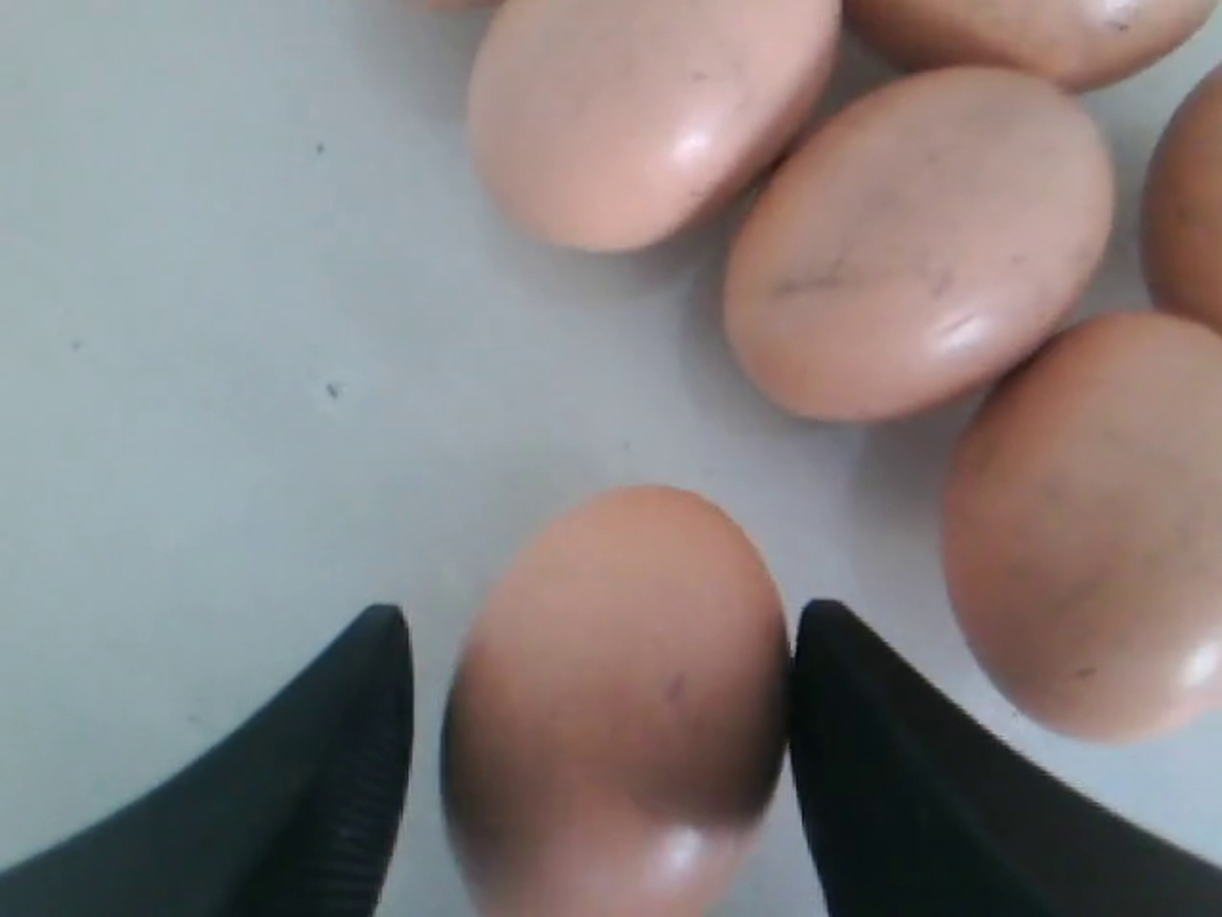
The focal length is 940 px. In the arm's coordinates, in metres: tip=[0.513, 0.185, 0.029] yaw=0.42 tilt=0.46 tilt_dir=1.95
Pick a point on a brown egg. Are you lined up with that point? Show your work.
Brown egg: at (617, 711)
Spot straight below the gripper: (604, 670)
Offset right in the image ~ 0.000 m
Offset up in the image ~ 0.000 m
Image right, in the arm's axes = (cos(yaw), sin(yaw)) = (cos(0.42), sin(0.42)) = (0.913, 0.408)
Image up, in the arm's axes = (-sin(yaw), cos(yaw)) = (-0.408, 0.913)
Move = offset right * image right + offset up * image up = 0.000 * (0.913, 0.408) + 0.000 * (-0.408, 0.913) = (0.000, 0.000) m
Target = tip + move = (0.513, 0.185) + (0.000, 0.000) = (0.513, 0.185) m
Distance to move = sqrt(0.000**2 + 0.000**2) = 0.000 m
Lined up (within 0.02 m)? 0.000 < 0.02, so yes
